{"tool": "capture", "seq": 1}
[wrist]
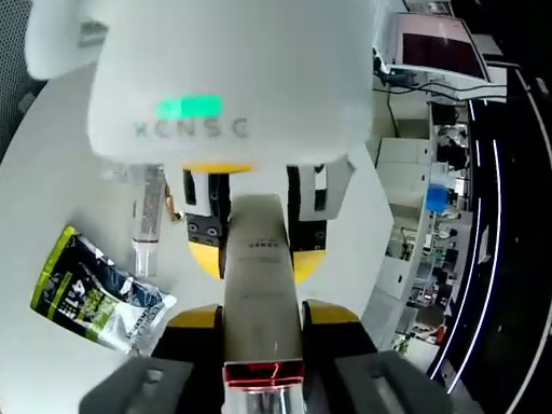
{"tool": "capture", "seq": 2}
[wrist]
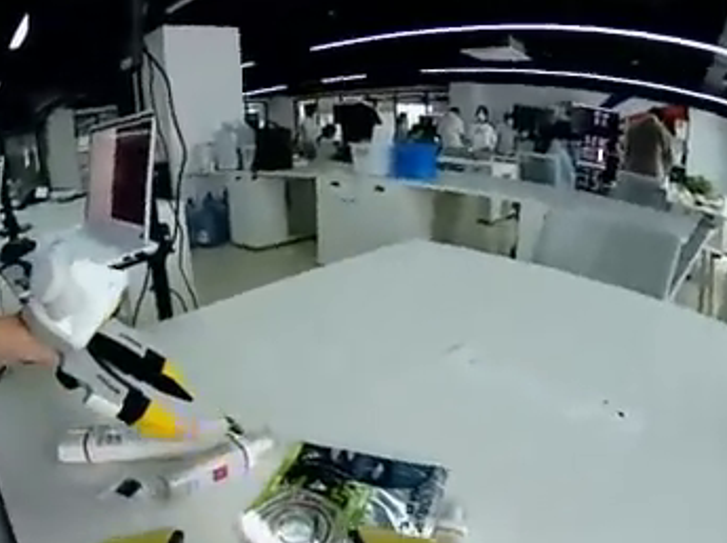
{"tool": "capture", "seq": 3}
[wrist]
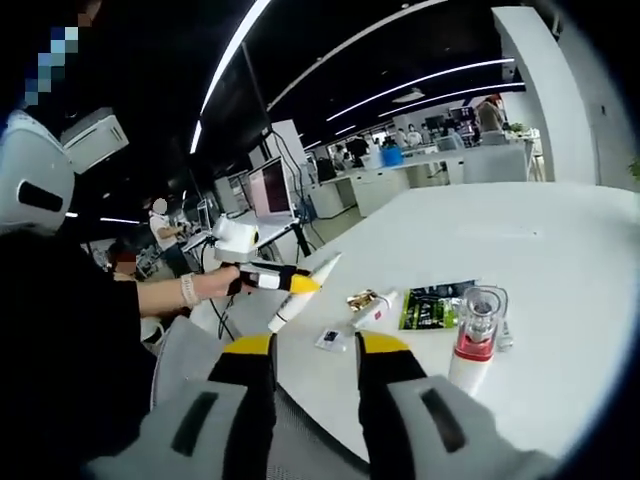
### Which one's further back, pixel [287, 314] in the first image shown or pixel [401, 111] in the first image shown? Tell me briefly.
pixel [401, 111] in the first image shown

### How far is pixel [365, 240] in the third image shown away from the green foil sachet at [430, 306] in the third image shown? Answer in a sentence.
That's roughly 40.5 centimetres.

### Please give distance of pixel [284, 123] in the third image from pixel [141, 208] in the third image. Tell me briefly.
Close to 384.9 centimetres.

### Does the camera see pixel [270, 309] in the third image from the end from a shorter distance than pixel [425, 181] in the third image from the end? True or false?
true

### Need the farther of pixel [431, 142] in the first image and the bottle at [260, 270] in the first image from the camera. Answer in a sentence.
It's pixel [431, 142] in the first image.

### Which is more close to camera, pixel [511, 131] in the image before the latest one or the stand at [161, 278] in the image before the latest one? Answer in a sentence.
That's the stand at [161, 278] in the image before the latest one.

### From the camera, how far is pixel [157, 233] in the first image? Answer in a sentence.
Its depth is about 21.3 centimetres.

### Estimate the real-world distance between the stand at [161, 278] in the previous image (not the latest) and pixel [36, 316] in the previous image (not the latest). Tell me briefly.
~64.2 centimetres

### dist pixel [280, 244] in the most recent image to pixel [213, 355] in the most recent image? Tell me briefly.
Close to 210.5 centimetres.

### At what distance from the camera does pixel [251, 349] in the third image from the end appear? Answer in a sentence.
The depth is 8.2 centimetres.

